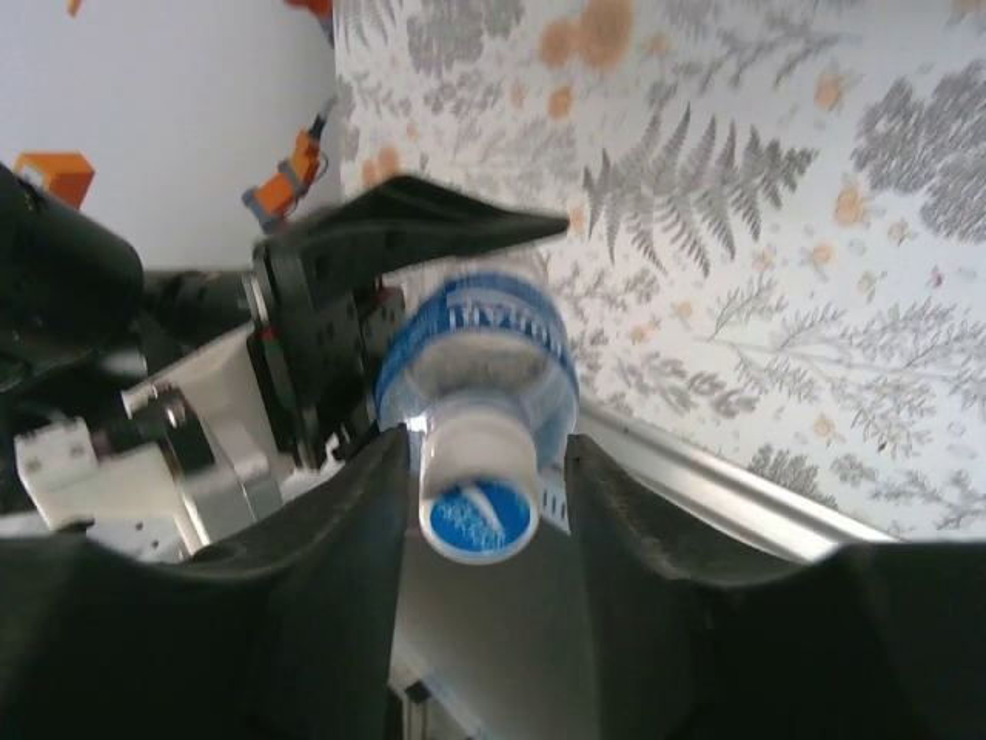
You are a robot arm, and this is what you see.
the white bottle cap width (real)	2.9 cm
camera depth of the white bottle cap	14.0 cm
